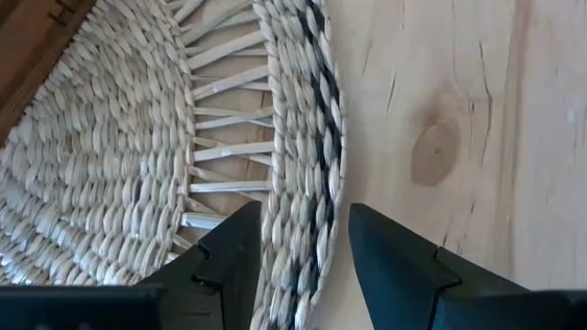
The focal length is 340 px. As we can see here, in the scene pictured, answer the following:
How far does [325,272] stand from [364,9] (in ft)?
0.359

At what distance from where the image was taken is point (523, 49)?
133 mm

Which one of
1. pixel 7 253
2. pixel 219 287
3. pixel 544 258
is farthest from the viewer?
pixel 7 253

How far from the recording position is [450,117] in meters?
0.134

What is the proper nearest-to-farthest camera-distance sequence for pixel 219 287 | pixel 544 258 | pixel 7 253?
pixel 219 287 → pixel 544 258 → pixel 7 253

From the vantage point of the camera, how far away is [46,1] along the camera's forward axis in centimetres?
14.4

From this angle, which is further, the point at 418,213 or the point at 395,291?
the point at 418,213

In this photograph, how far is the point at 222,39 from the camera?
0.151 m

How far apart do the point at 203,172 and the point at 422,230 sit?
0.091 m

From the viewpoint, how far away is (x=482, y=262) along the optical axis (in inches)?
5.02

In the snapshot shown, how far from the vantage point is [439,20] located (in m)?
0.139

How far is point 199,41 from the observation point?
0.152 m

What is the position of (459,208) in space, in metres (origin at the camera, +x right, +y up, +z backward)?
(0.063, -0.016, -0.131)

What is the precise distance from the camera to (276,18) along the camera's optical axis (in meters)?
0.146

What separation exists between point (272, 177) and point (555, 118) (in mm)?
110

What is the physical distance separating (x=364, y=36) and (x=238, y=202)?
0.289 feet

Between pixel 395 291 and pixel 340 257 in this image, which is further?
pixel 340 257

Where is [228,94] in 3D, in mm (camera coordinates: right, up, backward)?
(-29, 31, -149)

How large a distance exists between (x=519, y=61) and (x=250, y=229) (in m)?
0.124

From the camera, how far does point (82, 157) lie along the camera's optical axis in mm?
151

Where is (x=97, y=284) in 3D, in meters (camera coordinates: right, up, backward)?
(-0.087, -0.053, -0.146)

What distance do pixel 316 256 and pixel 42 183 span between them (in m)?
0.131
